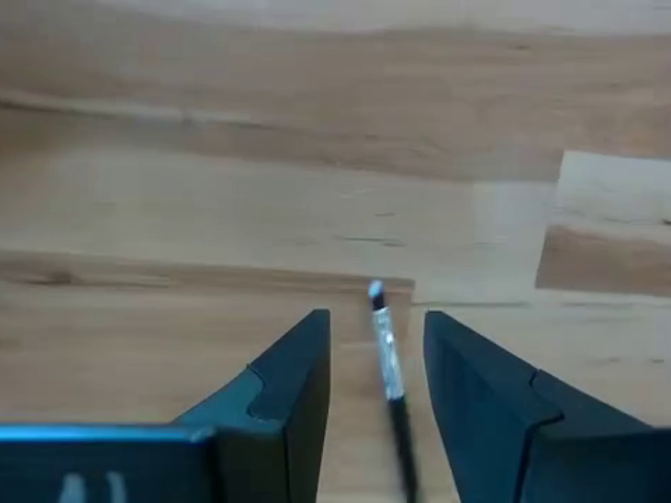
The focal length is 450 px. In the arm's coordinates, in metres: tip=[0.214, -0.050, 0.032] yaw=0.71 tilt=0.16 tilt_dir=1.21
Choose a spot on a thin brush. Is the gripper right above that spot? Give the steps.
Thin brush: pixel (387, 366)
Spot straight below the gripper: (355, 280)
Offset right in the image ≈ 0.012 m
Offset up in the image ≈ -0.033 m
Image right, in the arm's axes = (cos(yaw), sin(yaw)) = (cos(0.71), sin(0.71)) = (0.758, 0.652)
Image up, in the arm's axes = (-sin(yaw), cos(yaw)) = (-0.652, 0.758)
Move = offset right * image right + offset up * image up = 0.012 * (0.758, 0.652) + (-0.033) * (-0.652, 0.758) = (0.031, -0.017) m
Goal = tip + move = (0.214, -0.050) + (0.031, -0.017) = (0.245, -0.067) m
Length of the move = sqrt(0.031^2 + (-0.017)^2) = 0.035 m
Lined up (within 0.02 m)? 0.035 >= 0.02, so no
